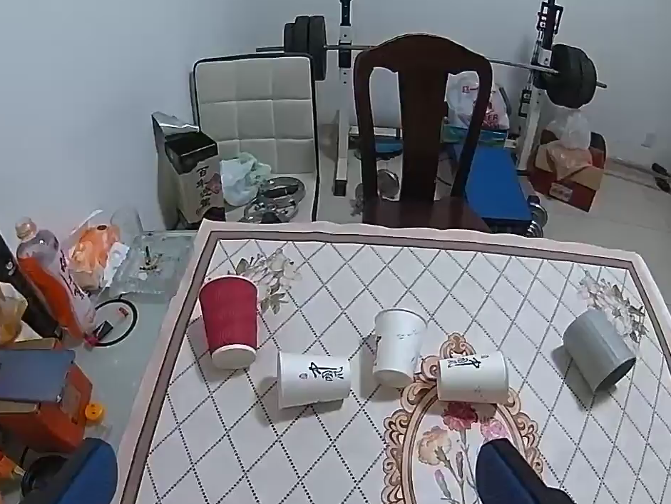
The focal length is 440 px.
- How wide is the red cup at (228, 300) from the gripper's point of view? Use a full sentence.
- Measured across, the red cup at (228, 300) comes to 0.073m.
- Taking depth into account, what's the distance between the red cup at (228, 300) and the white printed cup at (308, 378)? Use a full sentence.
- The segment joining the red cup at (228, 300) and the white printed cup at (308, 378) has a length of 0.159m.
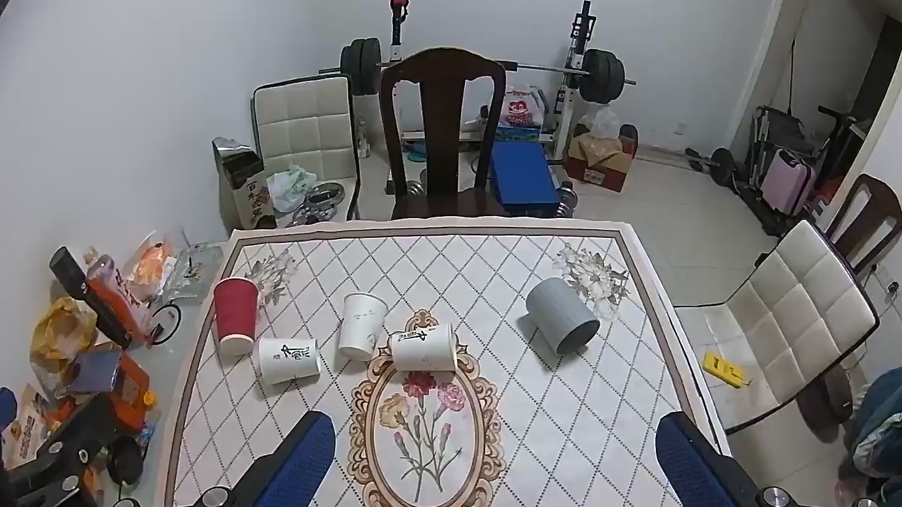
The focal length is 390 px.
- How wide is the grey cup at (562, 317) from the gripper's point of view? Use a full sentence.
- Measured across, the grey cup at (562, 317) comes to 0.078m.
- Taking depth into account, what's the distance between the red cup at (237, 295) and the grey cup at (562, 317)? Use a full sentence.
- The segment joining the red cup at (237, 295) and the grey cup at (562, 317) has a length of 0.528m.
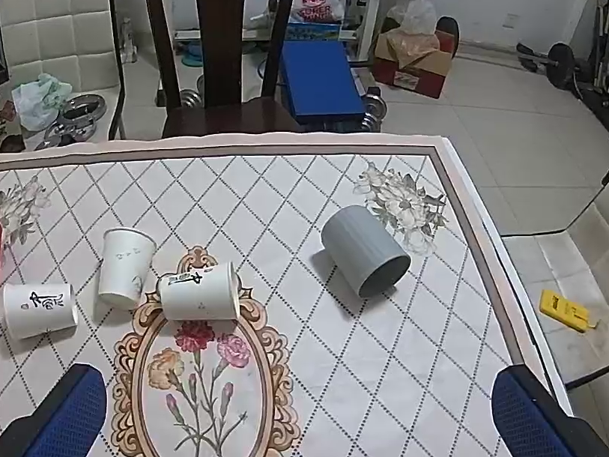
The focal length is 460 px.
- Taking depth into account, what's the distance between the white cup at (129, 252) and the grey cup at (362, 249)? Use a full sentence.
- The segment joining the white cup at (129, 252) and the grey cup at (362, 249) has a length of 0.291m.
